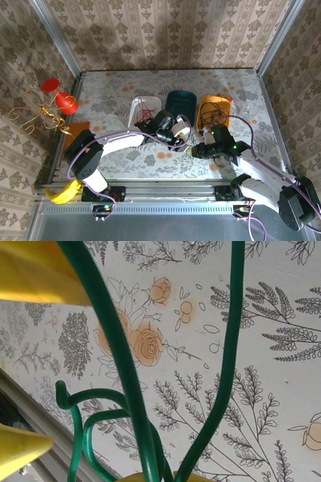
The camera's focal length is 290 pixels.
- Distance to pixel x=110, y=463 exceeds distance to the floral worktop located at x=304, y=347 by how much? I need it in centimeters.
- 10.7 centimetres
- Find the depth of pixel x=10, y=364. I need it in centimeters.
- 39.0 centimetres
- From where this photo was taken, how far away is pixel x=240, y=466? I need it in centimeters.
- 15.9 centimetres
- Give me the depth of pixel x=8, y=312. I need it in centimeters.
- 38.8 centimetres
- Could you estimate how far pixel x=151, y=397 is from the camera? I need it in centimeters.
- 20.6 centimetres
- Between pixel x=15, y=253 and pixel x=40, y=471, which is nearer the lens?
- pixel x=15, y=253
